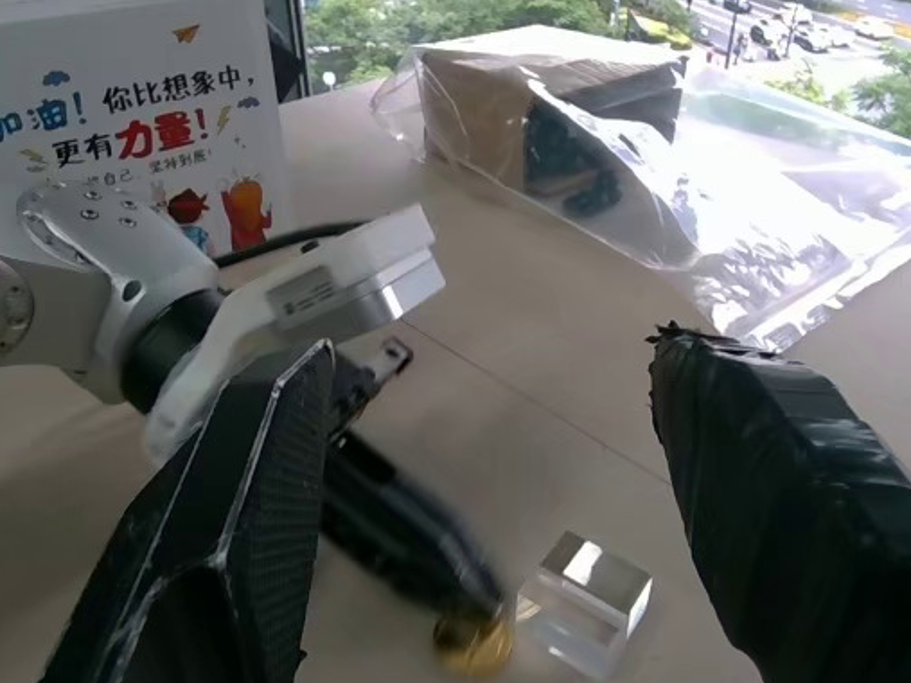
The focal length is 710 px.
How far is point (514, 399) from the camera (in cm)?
30.2
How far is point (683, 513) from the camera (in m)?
0.09
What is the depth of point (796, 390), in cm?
7.5
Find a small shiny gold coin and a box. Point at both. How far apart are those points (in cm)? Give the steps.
Small shiny gold coin: pixel (475, 647), depth ≈ 20.3 cm
Box: pixel (132, 85), depth ≈ 33.4 cm
Offset across the image ≈ 25.4 cm
Depth offset = 33.4 − 20.3 = 13.1 cm
Distance = √(offset across the image² + depth offset²) = √(25.4² + 13.1²) = 28.6 cm
